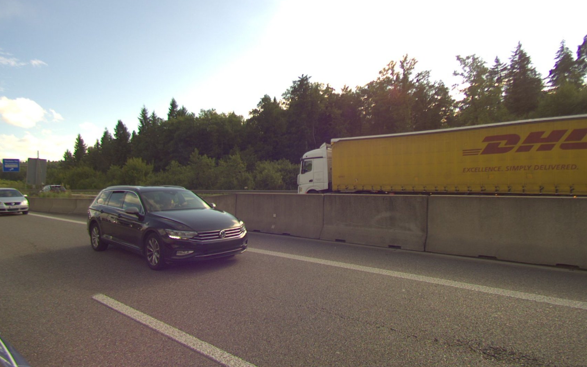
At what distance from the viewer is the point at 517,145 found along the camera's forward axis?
15.5 m

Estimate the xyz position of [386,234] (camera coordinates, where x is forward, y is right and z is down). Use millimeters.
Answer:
(8039, 2132, 1137)

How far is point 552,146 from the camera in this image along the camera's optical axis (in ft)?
48.4

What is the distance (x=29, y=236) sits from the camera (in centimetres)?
1037

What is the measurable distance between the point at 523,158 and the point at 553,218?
1078 centimetres

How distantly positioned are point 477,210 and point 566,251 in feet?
4.83

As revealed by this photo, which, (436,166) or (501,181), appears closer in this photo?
(501,181)

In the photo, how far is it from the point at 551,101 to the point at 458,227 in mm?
50710

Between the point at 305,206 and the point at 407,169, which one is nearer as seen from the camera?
the point at 305,206

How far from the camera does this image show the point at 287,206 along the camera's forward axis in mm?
9985

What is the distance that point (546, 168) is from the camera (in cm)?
1492

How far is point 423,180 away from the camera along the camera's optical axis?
18003 mm

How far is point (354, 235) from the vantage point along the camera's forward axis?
853cm

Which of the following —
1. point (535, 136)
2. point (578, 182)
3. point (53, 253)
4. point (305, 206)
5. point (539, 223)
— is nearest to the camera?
point (539, 223)

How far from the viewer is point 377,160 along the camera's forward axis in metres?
19.5

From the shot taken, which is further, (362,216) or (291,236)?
(291,236)

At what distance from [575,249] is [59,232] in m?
13.6

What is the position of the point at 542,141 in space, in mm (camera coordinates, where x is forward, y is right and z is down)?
(14952, 10496, -1730)

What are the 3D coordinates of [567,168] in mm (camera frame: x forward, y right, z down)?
(14479, 11135, -604)

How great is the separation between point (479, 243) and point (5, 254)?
10122 millimetres

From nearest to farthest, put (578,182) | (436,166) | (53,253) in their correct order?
(53,253), (578,182), (436,166)

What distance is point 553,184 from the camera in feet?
48.5

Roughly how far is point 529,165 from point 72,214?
2268 cm
